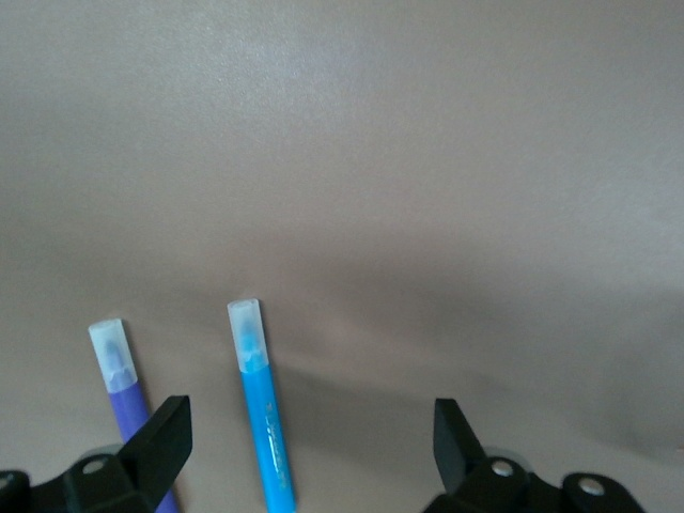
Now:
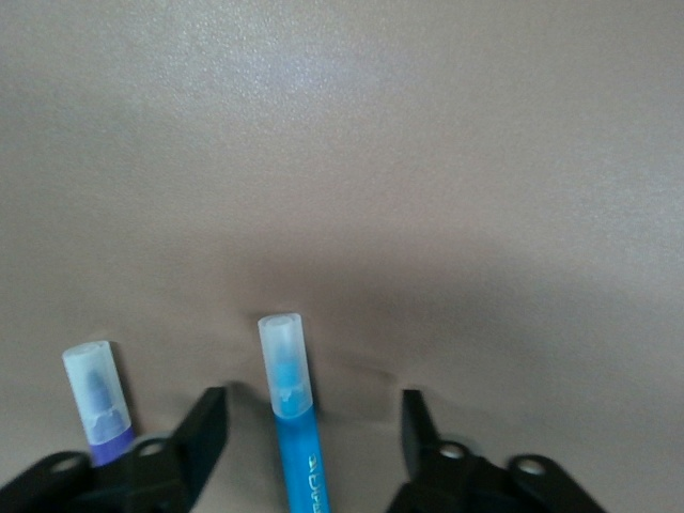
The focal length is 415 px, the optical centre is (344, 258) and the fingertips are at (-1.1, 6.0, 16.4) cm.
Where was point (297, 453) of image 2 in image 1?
[257, 399]
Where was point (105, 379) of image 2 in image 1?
[118, 347]
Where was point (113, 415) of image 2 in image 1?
[125, 372]
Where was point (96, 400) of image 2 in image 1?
[112, 361]
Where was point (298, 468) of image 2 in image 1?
[258, 411]
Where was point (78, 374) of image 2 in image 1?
[99, 343]
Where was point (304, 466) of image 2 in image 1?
[262, 409]
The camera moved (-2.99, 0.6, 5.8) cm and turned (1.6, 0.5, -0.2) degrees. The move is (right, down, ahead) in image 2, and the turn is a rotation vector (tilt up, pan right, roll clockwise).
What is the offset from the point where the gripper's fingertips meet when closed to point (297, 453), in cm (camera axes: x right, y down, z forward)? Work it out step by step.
Same point in image 1: (257, 399)
Lens distortion: small
Without the rotation = (257, 399) rotated by (-1.6, -0.5, 0.2) degrees = (252, 412)
Disparity in x = 252 − 297 = -45 px
Pixels from centre = 252 − 344 = -92 px
Depth = (focal length × move right − pixels from centre × move ahead) ÷ disparity = (415 × (-2.99) − (-92) × 5.8) ÷ (-45) = (-1240.85 − (-533.6)) ÷ (-45) = -707.25 ÷ (-45) = 15.7 cm
Right of the camera = (x − centre x) × depth ÷ focal length = (297 − 344) × 15.7 ÷ 415 = -1.8 cm
Down from the camera = (y − centre y) × depth ÷ focal length = (453 − 258) × 15.7 ÷ 415 = 7.4 cm
Offset = (right, down, depth) − fingertips = (-1.8, 7.4, 15.7) − (-1.1, 6.0, 16.4) = (-0.7, 1.4, -0.7) cm
Between the fingers? maybe
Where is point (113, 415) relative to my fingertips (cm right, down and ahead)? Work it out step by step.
Same point in image 1: (125, 372)
Lens distortion: small
Without the rotation = (125, 372) rotated by (-1.6, -0.5, 0.2) degrees = (118, 384)
Disparity in y = 384 − 415 = -31 px
Pixels from centre = 384 − 258 = 126 px
Depth = (focal length × move down − pixels from centre × move ahead) ÷ disparity = (415 × 0.6 − 126 × 5.8) ÷ (-31) = (249 − 730.8) ÷ (-31) = -481.8 ÷ (-31) = 15.5 cm
Right of the camera = (x − centre x) × depth ÷ focal length = (113 − 344) × 15.5 ÷ 415 = -8.6 cm
Down from the camera = (y − centre y) × depth ÷ focal length = (415 − 258) × 15.5 ÷ 415 = 5.9 cm
Offset = (right, down, depth) − fingertips = (-8.6, 5.9, 15.5) − (-1.1, 6.0, 16.4) = (-7.5, -0.1, -0.9) cm
Between the fingers? no
